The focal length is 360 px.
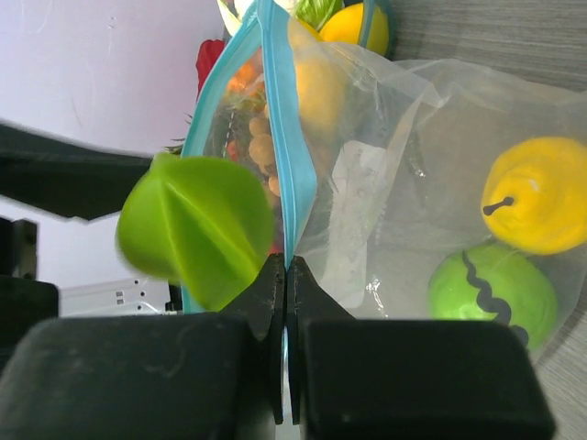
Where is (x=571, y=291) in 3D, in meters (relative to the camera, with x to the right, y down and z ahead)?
(0.196, 0.051, 0.251)

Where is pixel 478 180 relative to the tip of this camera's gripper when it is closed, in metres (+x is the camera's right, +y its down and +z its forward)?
(0.156, -0.051, 0.148)

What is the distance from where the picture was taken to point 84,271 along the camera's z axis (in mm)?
787

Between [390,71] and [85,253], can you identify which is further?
[85,253]

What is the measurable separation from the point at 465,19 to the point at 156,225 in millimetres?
312

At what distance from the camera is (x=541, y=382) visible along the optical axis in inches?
10.78

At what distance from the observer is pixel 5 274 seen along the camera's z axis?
6.26 inches

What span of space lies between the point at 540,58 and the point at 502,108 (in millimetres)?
41

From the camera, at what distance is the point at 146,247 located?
140 mm

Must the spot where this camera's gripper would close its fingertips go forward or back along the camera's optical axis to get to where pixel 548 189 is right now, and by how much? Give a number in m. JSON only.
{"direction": "forward", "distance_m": 0.065}

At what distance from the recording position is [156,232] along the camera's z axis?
0.445ft

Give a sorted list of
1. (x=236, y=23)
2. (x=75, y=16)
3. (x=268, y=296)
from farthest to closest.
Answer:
(x=75, y=16) > (x=236, y=23) > (x=268, y=296)

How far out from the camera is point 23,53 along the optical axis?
55.2 centimetres

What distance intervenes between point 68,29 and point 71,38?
13 millimetres

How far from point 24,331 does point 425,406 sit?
17.3 cm

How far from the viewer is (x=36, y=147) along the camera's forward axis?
133 mm

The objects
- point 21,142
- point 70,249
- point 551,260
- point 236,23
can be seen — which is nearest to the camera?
point 21,142

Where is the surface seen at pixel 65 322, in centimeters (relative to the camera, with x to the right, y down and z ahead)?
(-2.3, 1.0, 3.5)

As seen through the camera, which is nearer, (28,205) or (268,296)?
(268,296)

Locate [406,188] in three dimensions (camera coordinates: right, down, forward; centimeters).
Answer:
(10.6, -3.0, 34.1)

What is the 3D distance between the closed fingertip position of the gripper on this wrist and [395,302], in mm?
240

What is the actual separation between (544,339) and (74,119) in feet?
2.404

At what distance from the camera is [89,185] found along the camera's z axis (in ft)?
0.481

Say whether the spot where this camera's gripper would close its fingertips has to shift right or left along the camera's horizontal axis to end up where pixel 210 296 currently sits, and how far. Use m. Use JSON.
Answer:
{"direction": "left", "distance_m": 0.030}

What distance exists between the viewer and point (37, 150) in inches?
5.19

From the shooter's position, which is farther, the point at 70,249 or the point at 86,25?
the point at 70,249

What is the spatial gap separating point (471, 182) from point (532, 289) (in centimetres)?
9.6
